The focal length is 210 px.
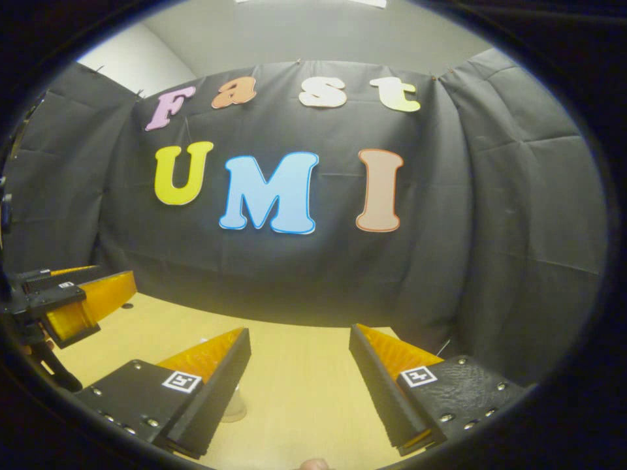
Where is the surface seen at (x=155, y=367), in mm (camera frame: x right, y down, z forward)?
(-75, 73, 59)

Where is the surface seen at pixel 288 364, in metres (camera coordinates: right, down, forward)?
(-0.057, 0.373, 0.437)

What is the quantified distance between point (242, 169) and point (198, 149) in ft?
0.888

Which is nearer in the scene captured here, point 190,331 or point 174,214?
point 190,331

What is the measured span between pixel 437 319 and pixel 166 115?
170.1 centimetres

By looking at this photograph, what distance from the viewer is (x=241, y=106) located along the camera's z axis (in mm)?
738

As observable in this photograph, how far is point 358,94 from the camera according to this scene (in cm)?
69.1

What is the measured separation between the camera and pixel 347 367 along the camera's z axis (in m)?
0.433

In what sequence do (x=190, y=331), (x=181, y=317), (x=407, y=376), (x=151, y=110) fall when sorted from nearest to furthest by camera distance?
(x=407, y=376), (x=190, y=331), (x=181, y=317), (x=151, y=110)

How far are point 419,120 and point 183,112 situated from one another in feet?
3.681

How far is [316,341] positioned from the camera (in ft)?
1.879

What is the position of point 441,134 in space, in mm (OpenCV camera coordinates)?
(527, -459, 637)

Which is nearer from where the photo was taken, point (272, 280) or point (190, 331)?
point (190, 331)

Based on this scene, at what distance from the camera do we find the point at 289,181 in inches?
27.64

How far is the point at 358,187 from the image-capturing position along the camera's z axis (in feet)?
2.233

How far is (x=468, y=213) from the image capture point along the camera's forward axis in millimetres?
616

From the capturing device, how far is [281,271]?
0.709 m

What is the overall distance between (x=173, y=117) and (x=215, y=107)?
275 mm

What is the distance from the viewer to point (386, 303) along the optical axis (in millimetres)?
683

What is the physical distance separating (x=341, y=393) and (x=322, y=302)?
394mm

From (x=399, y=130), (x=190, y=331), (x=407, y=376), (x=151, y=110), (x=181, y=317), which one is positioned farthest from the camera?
(x=151, y=110)

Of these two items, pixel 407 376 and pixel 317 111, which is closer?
pixel 407 376

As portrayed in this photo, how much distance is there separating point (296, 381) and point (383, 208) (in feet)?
2.026
